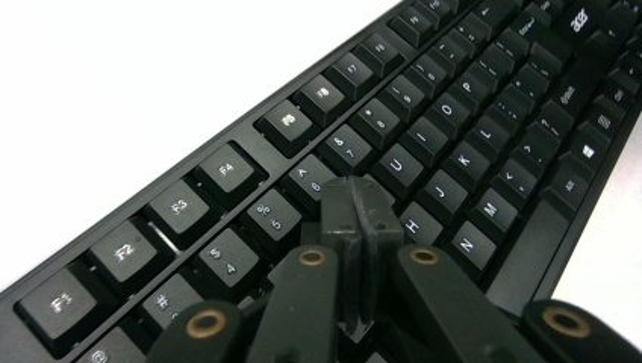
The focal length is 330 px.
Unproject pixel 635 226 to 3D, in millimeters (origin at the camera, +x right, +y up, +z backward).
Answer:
(152, -21, -158)

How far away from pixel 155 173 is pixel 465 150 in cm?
12.3

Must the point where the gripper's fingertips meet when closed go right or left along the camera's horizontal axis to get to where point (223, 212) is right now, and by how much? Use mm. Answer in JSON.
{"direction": "left", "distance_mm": 41}

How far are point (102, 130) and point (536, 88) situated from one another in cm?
19.2

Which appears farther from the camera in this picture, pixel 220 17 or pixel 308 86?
pixel 220 17

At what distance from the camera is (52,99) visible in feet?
0.429

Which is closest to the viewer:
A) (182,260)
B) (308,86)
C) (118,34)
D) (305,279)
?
(305,279)

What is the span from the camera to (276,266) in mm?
100

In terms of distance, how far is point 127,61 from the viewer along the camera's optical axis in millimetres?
144

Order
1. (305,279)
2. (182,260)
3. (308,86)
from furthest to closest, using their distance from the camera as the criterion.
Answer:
(308,86), (182,260), (305,279)

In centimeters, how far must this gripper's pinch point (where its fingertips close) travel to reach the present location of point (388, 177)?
1.9

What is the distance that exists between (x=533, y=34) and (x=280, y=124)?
0.147 m

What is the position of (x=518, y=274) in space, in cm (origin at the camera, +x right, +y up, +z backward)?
(7.1, -3.3, -11.7)

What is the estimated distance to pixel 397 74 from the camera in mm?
144

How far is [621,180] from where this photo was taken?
168 mm

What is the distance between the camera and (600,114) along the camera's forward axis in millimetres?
157

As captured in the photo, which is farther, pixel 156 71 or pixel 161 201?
pixel 156 71

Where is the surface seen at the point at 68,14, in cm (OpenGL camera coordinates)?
(-11.5, 7.6, -14.9)

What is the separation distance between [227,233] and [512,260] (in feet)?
0.327

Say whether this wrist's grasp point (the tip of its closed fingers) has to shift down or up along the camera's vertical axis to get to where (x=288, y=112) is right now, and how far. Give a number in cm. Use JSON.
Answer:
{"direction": "up", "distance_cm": 3.3}

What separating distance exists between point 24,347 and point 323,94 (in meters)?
0.116

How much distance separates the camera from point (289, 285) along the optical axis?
60mm

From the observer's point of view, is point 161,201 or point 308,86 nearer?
point 161,201

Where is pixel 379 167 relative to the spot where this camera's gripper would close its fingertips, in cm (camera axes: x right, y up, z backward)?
(1.2, 1.3, -0.7)

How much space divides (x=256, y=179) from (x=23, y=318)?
0.072 metres

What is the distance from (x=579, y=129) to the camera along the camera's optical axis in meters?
0.152

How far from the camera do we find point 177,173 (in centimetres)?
10.7
